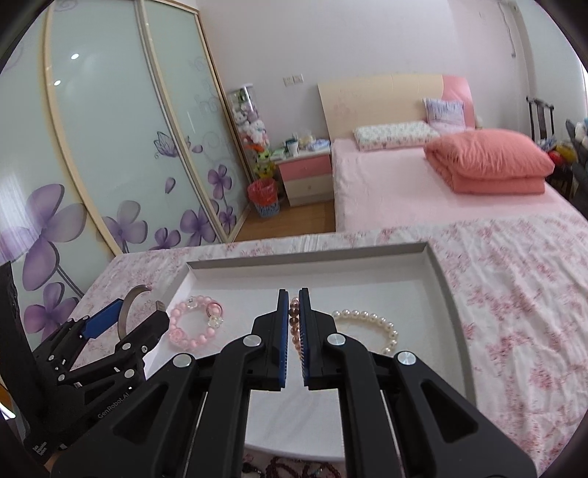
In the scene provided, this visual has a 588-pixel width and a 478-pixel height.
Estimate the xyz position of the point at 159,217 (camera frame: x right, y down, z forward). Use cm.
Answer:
(-75.4, -11.9, 111.4)

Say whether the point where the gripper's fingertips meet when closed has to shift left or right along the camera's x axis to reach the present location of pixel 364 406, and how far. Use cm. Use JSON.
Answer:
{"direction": "right", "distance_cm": 1.7}

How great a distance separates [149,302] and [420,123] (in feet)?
6.84

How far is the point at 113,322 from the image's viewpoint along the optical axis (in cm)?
15.3

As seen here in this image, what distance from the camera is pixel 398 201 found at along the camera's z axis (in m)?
0.91

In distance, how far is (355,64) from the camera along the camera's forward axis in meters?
1.48

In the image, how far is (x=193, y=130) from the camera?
1407mm

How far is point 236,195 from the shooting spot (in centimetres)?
198.7

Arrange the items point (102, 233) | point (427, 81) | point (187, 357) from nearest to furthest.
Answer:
point (187, 357) → point (102, 233) → point (427, 81)

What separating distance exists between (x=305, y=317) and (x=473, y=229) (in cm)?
30.8

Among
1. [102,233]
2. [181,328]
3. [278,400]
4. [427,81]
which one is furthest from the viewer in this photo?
[427,81]

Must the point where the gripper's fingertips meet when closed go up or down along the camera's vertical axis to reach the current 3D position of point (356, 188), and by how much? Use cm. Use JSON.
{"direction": "up", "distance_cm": 28.9}

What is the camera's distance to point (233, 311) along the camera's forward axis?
0.835 ft

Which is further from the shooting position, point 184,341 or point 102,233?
point 102,233

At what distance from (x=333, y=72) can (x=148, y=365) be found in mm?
2162

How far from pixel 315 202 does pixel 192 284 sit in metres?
1.75

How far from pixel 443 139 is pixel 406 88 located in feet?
3.18

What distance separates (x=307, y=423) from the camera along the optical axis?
0.446 feet

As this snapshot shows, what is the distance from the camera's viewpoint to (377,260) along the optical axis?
0.801 feet

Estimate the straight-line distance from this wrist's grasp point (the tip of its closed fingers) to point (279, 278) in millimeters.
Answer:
151

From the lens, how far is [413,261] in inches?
9.06

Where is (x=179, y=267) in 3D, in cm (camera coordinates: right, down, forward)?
(-20.3, 5.1, 36.7)

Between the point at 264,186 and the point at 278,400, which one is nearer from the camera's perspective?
the point at 278,400

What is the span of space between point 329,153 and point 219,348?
67.26 inches

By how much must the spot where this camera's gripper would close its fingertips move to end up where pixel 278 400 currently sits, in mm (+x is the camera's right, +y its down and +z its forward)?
(-14, 102, 29)

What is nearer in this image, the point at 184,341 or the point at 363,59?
the point at 184,341

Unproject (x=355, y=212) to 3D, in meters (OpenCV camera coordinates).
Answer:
(0.259, -0.109, 0.926)
